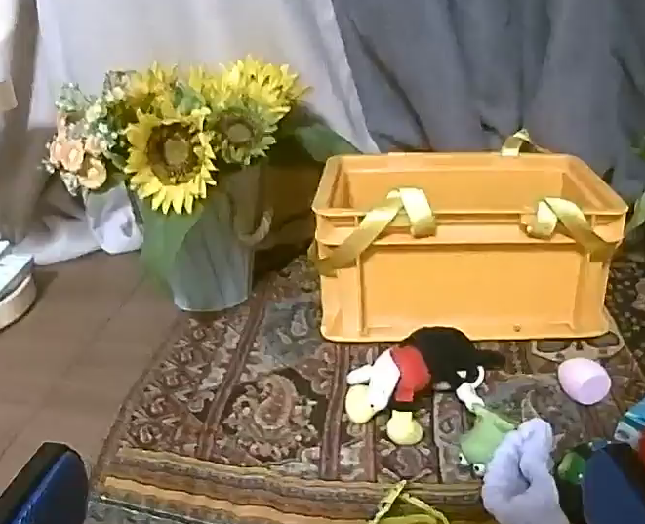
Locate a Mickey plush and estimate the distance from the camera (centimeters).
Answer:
(410,381), 44.4 centimeters

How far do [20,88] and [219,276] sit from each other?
426 mm

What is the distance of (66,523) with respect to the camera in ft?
0.301

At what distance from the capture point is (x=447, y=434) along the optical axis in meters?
0.462

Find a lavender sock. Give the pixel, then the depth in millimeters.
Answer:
[526, 487], 347 millimeters

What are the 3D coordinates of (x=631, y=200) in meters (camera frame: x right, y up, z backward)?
(0.421, 0.086, -0.739)

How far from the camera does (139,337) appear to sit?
2.074 feet

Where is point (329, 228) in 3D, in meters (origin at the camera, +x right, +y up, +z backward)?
(0.006, 0.030, -0.537)

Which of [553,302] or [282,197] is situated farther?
[282,197]

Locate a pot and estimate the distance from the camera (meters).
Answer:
[215,258], 0.637 meters

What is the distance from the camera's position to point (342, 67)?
2.495 ft

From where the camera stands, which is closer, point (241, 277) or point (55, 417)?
point (55, 417)

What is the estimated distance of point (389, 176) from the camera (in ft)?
2.246

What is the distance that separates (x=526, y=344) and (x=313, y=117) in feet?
1.210

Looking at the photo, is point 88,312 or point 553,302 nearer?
point 553,302

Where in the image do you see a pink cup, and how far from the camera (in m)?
(584, 381), 0.464 m

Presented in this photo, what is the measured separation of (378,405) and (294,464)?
0.264ft

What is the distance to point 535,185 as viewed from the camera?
26.41 inches

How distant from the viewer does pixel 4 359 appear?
0.603 metres

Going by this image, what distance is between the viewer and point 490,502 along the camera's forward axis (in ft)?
1.128

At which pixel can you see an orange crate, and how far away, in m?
(463, 249), 0.539 m

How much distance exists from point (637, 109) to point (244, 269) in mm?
543

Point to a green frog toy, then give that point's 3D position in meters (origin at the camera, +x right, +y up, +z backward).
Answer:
[484,444], at (0.117, -0.132, -0.409)
